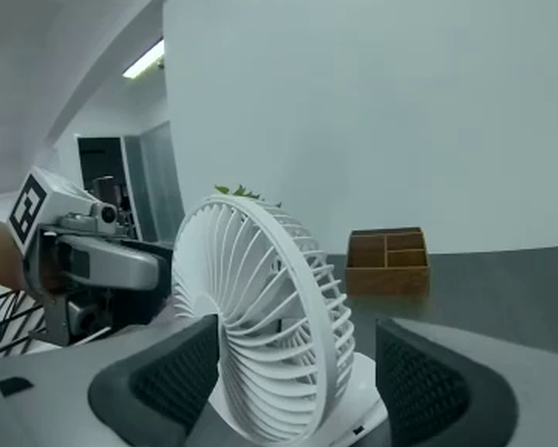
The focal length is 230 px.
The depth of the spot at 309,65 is 667 millimeters.
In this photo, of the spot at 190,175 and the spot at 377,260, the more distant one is the spot at 190,175.
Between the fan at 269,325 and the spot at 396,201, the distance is 687 millimeters.
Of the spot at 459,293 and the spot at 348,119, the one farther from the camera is the spot at 348,119.
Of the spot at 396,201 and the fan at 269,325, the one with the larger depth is the spot at 396,201.
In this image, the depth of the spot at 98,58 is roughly 1224 millimeters.
